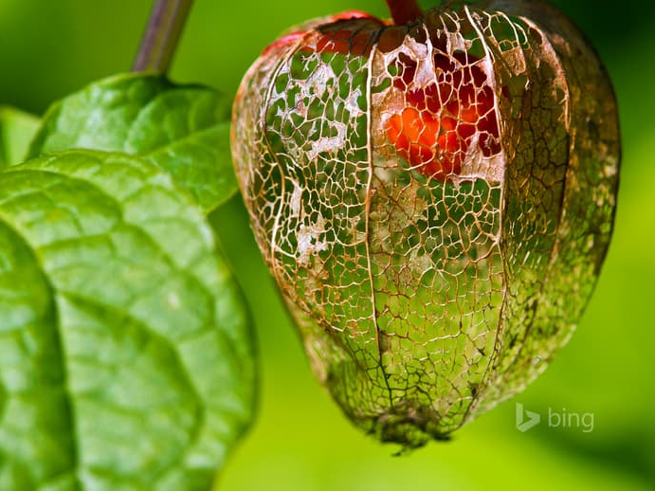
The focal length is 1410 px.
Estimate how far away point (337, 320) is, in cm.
14.8
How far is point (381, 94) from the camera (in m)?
0.15
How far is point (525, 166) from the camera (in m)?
0.15
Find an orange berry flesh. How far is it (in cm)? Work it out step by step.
Location: (445, 116)
Edges: (421, 172), (469, 55)
Size in the image = sqrt((469 - 421)^2 + (172 - 55)^2) = 126 px
True size: about 1.3 cm
Distance = focal length * true size / size in the image = 1410 * 1.3 / 126 = 14.5 cm
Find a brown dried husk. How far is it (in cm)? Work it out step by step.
Location: (414, 236)
Edges: (403, 441), (456, 1)
Size in the image = sqrt((456 - 403)^2 + (441 - 1)^2) = 443 px
True size: about 4.6 cm
Distance = focal length * true size / size in the image = 1410 * 4.6 / 443 = 14.6 cm
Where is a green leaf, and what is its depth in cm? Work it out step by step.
Location: (151, 129)
Edges: (54, 104), (228, 150)
Size in the image = sqrt((228 - 54)^2 + (150 - 104)^2) = 180 px
True size: about 2.0 cm
Distance = focal length * true size / size in the image = 1410 * 2.0 / 180 = 15.7 cm
